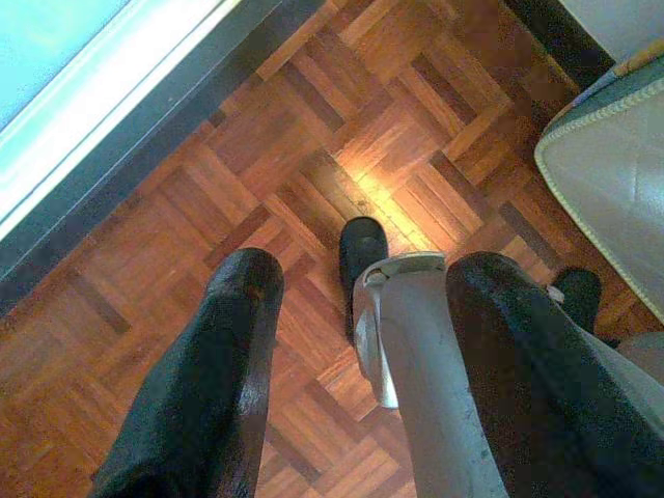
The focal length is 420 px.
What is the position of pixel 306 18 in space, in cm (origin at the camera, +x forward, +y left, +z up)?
(59.0, 4.1, 32.3)

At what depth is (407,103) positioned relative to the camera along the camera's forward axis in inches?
24.15

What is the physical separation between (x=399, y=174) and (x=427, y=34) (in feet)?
0.661

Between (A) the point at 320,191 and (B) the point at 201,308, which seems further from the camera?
(A) the point at 320,191

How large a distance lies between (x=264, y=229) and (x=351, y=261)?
0.458 feet

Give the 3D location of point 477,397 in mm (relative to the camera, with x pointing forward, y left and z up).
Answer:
(94, -32, -33)

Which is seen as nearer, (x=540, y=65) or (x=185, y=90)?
(x=185, y=90)

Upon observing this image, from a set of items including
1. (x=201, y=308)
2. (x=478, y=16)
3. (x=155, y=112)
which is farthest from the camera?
(x=478, y=16)

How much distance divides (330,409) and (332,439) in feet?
0.160

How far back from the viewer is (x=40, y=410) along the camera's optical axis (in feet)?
2.079

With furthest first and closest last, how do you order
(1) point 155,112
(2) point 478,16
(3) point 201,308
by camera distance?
(2) point 478,16
(1) point 155,112
(3) point 201,308

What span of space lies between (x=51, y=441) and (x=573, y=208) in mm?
854

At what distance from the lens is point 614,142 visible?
1.420 ft

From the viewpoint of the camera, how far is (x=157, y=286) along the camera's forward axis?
2.040ft

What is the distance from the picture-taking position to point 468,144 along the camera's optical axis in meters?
0.622

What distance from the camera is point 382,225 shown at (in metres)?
0.622

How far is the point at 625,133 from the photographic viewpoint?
41.0 centimetres

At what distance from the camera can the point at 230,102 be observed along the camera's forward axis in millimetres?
602

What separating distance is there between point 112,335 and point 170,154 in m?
0.283

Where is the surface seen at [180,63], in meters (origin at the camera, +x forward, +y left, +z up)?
(0.441, 0.163, 0.194)

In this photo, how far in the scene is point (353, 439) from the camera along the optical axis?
2.126 ft

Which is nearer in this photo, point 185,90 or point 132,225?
point 185,90

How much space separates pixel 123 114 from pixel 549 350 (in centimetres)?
47.0
